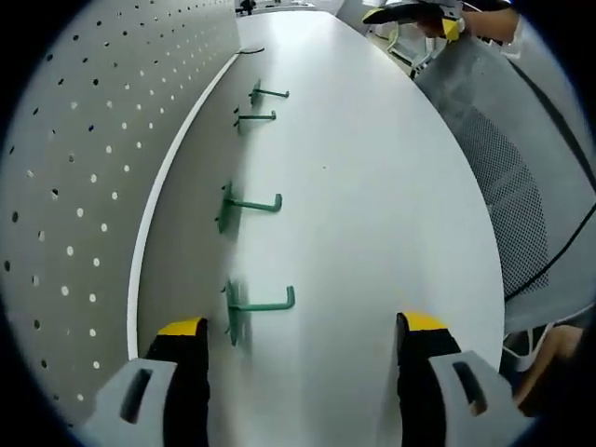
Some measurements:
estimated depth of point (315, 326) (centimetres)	11.6
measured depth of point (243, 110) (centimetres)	19.8
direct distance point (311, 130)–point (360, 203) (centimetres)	9.1
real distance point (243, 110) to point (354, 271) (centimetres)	21.0
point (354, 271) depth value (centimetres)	12.9
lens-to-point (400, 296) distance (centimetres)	12.1
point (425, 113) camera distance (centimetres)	20.7
